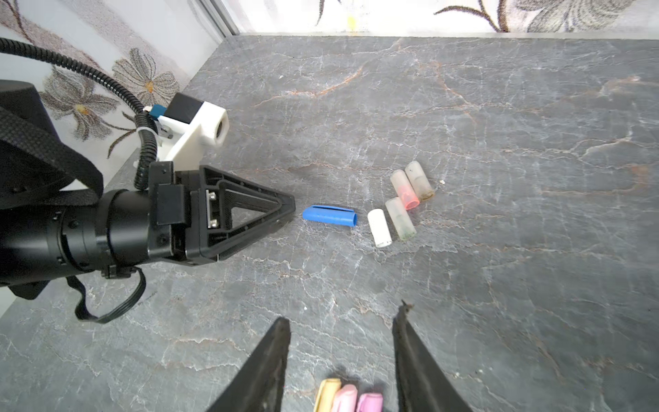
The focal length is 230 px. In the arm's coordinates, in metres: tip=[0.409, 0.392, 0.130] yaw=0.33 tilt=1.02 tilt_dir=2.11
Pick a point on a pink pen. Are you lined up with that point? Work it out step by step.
Pink pen: at (369, 398)
Where the gripper would land if lowered vertically: (381, 338)
Error right in the picture ≈ -0.010 m
Error up in the picture ≈ -0.037 m
Picture right, in the arm's axes = (cos(yaw), sin(yaw)) = (cos(0.33), sin(0.33)) = (0.946, 0.324)
Picture up, in the arm's axes = (-sin(yaw), cos(yaw)) = (-0.324, 0.946)
Move = error right × picture right + error up × picture up = -0.010 × (0.946, 0.324) + (-0.037) × (-0.324, 0.946) = (0.003, -0.038) m
New position = tip + move = (0.409, 0.392) + (0.003, -0.038) = (0.412, 0.354) m
Length of the move = √(0.003² + (-0.038)²) = 0.038 m
Lined up (within 0.02 m)? 0.038 ≥ 0.02, so no
